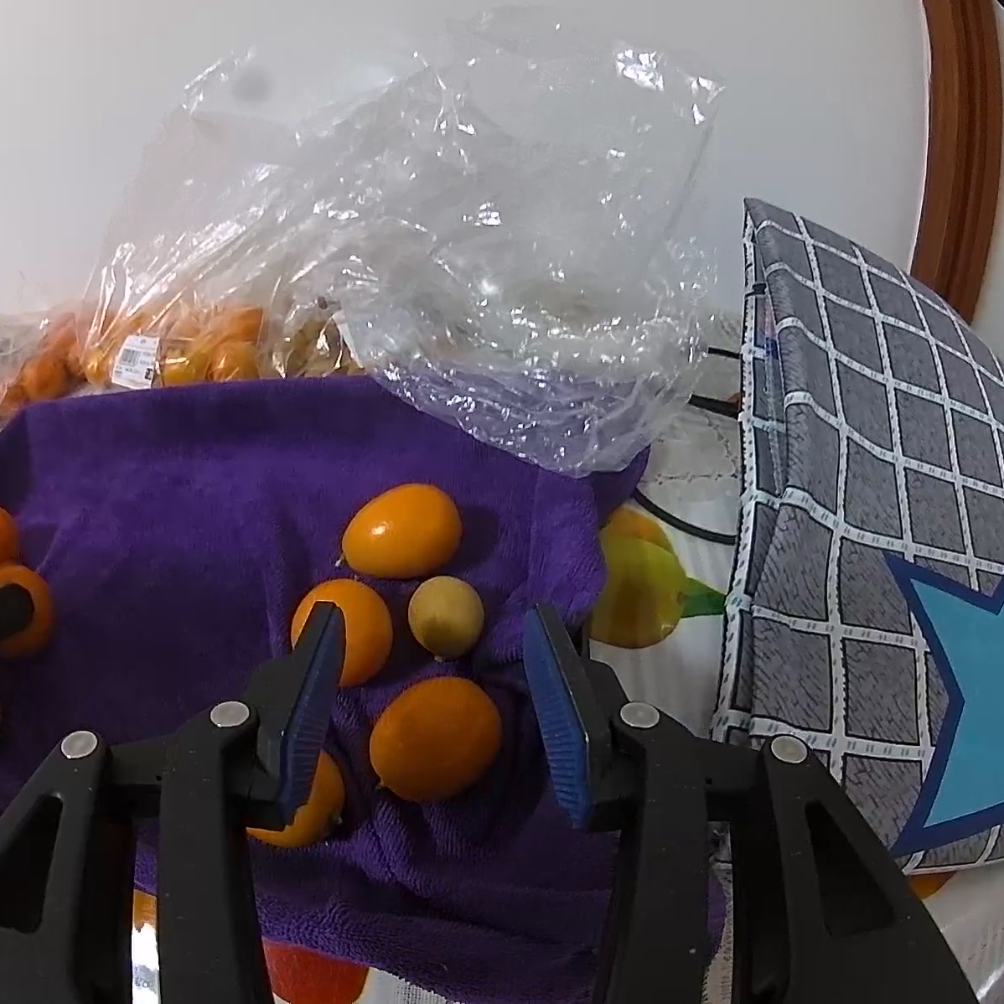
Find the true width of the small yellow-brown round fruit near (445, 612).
Around 24 mm across.

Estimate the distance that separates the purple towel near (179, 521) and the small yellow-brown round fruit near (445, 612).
About 140 mm.

